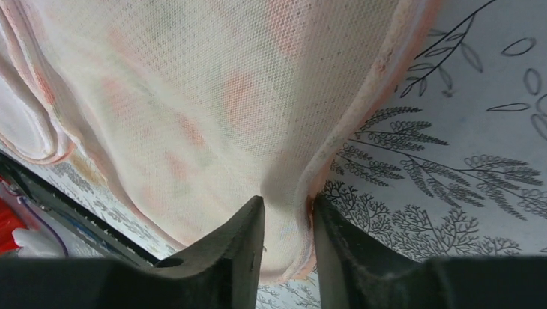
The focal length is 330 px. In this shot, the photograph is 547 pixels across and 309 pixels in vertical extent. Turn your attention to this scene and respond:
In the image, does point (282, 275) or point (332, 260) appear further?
point (282, 275)

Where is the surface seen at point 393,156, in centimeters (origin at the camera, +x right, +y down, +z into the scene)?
(4.2, 0.1, 11.2)

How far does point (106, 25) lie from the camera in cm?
14.5

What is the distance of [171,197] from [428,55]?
0.180 m

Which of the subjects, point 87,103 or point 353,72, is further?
point 87,103

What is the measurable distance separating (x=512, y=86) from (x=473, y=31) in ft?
0.057

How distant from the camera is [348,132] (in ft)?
0.345

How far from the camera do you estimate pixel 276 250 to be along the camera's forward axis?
183mm

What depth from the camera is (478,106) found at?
0.086 meters

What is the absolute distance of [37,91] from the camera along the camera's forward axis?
200 millimetres

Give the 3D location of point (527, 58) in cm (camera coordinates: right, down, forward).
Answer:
(6.1, -2.3, 7.4)

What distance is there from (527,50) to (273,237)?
13.8 centimetres

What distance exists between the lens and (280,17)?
0.325 ft

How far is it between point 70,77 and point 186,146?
81 mm

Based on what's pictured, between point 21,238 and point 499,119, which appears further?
point 21,238

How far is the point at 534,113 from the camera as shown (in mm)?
80

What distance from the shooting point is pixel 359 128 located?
0.111m

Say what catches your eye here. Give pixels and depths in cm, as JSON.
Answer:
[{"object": "bag", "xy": [216, 76], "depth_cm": 12.8}]
